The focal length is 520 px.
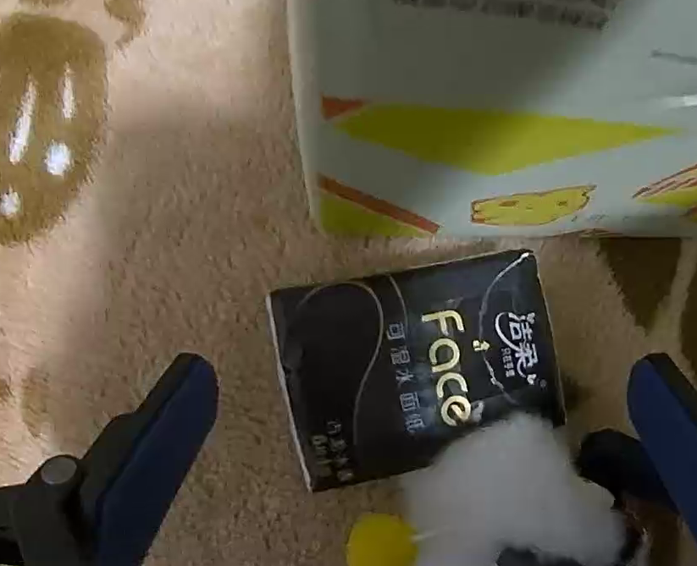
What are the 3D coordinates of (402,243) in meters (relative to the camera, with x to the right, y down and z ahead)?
(0.015, -0.011, 0.141)

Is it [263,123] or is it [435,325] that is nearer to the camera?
[435,325]

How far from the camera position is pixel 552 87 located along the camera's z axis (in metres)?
0.064

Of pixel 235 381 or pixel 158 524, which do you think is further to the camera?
pixel 235 381

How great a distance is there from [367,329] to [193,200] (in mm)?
72

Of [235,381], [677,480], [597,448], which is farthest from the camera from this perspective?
[235,381]

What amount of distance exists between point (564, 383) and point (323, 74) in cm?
11.0

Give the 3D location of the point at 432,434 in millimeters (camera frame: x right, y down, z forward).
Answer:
(18, 34, 113)

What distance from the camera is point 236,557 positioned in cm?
13.1

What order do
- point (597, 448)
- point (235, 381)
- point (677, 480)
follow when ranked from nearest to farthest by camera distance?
point (677, 480), point (597, 448), point (235, 381)

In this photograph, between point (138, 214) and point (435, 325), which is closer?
point (435, 325)

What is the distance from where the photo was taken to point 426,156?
0.089 meters

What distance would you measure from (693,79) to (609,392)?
0.102 metres

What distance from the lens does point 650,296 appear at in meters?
0.140

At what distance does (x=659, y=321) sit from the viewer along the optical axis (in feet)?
0.458

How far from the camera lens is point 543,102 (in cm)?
6.9

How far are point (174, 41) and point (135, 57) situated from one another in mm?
15

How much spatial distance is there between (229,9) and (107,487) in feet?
0.522

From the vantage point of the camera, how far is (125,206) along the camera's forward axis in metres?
0.154

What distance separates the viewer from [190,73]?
161mm

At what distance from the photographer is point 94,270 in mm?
151

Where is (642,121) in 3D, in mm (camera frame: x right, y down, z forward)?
(47, -25, 72)

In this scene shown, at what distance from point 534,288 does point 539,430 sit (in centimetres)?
3.5
